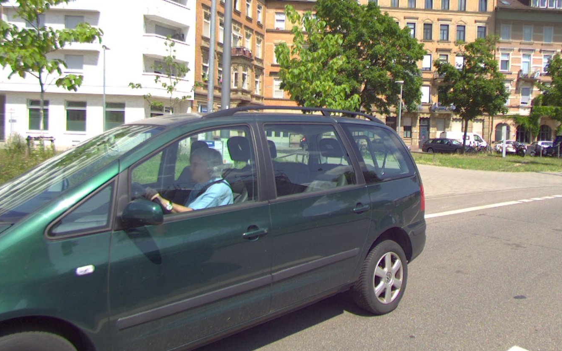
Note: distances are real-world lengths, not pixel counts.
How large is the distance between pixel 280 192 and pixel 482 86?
31435 mm

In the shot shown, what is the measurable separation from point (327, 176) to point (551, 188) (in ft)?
46.1

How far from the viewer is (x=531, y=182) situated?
16200 mm

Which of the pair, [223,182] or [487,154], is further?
[487,154]

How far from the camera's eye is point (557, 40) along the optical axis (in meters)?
46.7

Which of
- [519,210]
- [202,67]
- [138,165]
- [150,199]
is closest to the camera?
[138,165]

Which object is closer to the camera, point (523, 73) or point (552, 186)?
point (552, 186)

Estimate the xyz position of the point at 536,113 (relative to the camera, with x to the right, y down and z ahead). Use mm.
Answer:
(29084, -6762, 46713)

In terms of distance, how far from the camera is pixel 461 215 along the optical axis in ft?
28.9

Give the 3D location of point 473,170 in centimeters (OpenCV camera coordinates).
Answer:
(868, -22, 1872)

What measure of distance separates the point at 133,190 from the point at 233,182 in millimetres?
1278

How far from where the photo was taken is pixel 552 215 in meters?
8.97

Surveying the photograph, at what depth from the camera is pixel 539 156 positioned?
32996 mm

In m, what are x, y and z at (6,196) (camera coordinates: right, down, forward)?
(-1.89, 0.13, 2.94)

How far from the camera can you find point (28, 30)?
32.4ft

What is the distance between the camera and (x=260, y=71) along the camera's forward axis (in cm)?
4485

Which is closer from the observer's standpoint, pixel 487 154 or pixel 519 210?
pixel 519 210

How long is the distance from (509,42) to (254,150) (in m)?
52.6

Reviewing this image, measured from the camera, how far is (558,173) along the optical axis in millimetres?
19292

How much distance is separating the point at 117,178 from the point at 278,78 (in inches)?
509

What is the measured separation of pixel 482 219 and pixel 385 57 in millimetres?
20590

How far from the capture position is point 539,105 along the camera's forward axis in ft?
152

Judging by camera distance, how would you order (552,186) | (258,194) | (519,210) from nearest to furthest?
(258,194) < (519,210) < (552,186)
